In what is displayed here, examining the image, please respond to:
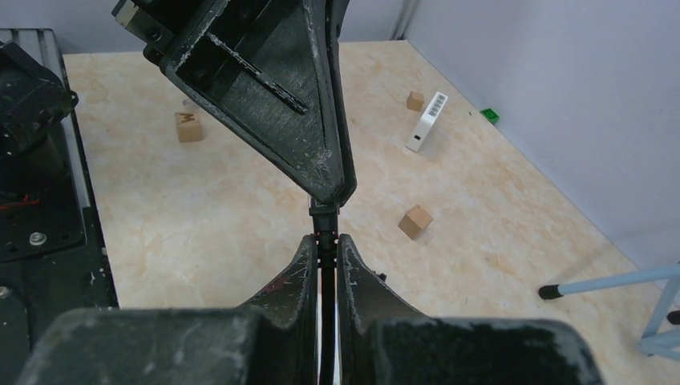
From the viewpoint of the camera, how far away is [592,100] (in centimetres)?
59.2

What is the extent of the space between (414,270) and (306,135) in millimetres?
352

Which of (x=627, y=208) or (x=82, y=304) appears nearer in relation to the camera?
(x=82, y=304)

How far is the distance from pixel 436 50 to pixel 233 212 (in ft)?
2.151

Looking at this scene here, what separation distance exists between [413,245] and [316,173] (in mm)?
363

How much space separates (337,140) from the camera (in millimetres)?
134

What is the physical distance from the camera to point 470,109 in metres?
0.735

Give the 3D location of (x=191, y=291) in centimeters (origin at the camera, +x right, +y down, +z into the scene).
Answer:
(-15.5, 10.0, 35.8)

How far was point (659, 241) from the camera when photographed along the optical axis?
0.565 meters

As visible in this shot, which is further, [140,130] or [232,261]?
[140,130]

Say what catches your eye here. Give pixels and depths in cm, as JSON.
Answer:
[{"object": "black ribbed plug", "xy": [323, 225], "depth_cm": 13.8}]

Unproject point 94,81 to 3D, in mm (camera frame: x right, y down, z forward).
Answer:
(-359, -166, 501)

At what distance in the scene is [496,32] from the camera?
0.698 meters

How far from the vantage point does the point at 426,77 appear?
2.525ft

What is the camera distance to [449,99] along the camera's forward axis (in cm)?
73.6

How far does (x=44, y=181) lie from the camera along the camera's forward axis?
0.360 m

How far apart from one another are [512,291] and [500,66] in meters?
0.475

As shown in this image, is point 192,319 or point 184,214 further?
point 184,214
